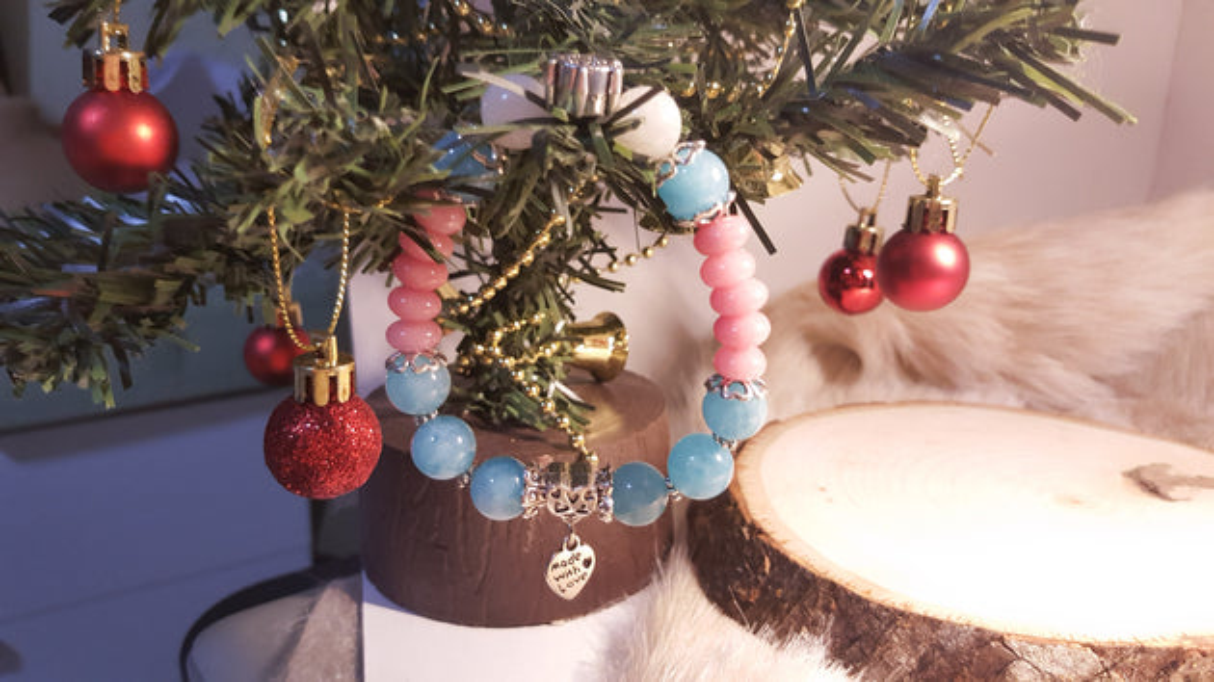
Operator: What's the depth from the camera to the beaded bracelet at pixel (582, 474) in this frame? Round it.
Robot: About 0.23 metres
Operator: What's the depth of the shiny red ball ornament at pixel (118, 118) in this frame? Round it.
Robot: About 0.22 metres
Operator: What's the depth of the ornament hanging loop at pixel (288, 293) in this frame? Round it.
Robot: About 0.22 metres
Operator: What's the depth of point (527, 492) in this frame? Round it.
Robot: About 0.23 metres
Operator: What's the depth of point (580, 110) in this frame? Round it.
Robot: About 0.19 metres
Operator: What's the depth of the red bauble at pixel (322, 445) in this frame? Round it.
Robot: About 0.20 metres
